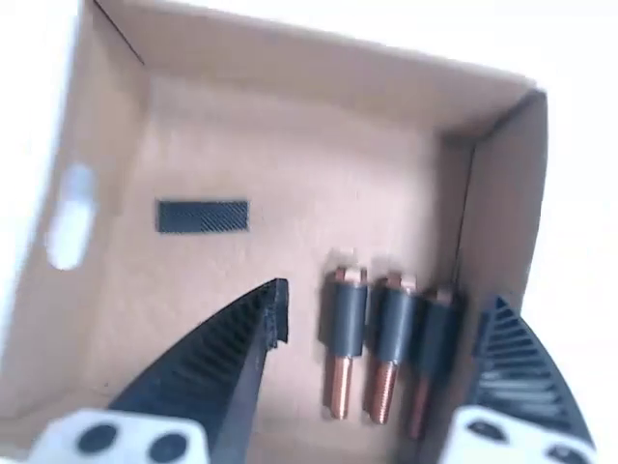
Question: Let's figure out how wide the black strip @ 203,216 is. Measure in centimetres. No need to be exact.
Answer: Just about 2 cm.

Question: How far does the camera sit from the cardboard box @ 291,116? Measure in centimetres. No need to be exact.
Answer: It's about 25 cm away.

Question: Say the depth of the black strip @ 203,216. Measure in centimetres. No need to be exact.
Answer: Around 24 cm.

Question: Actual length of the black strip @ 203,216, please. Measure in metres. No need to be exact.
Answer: It comes to about 0.05 m.

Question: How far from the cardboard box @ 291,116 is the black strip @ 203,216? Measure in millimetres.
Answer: About 76 mm.

